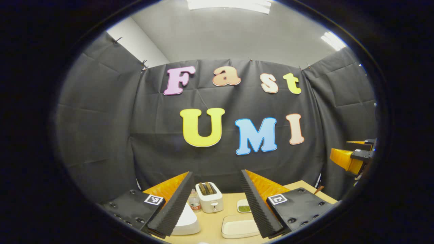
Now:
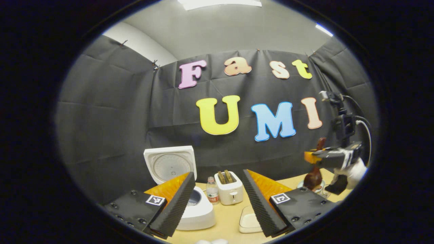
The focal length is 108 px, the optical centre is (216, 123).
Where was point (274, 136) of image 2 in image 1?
[255, 150]
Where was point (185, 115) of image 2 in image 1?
[168, 123]
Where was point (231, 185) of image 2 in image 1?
[212, 196]
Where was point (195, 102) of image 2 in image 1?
[179, 111]
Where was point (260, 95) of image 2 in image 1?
[245, 109]
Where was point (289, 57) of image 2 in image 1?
[281, 70]
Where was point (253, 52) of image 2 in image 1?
[245, 61]
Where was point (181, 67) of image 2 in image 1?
[169, 71]
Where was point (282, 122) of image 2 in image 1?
[265, 137]
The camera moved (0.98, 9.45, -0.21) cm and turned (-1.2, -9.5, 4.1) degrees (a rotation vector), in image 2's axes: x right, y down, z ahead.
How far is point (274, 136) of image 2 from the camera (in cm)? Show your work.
Match in image 1: (255, 150)
Lens distortion: too large to triangulate
Estimated depth ~ 77.0 cm
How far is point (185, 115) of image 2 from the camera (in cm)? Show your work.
Match in image 1: (168, 123)
Lens distortion: small
Without the rotation = (168, 123) rotated by (1.2, 9.5, -4.1) degrees = (188, 123)
Shift in y = 123 - 115 = 8 px, too small to triangulate
Estimated depth ~ 91.6 cm
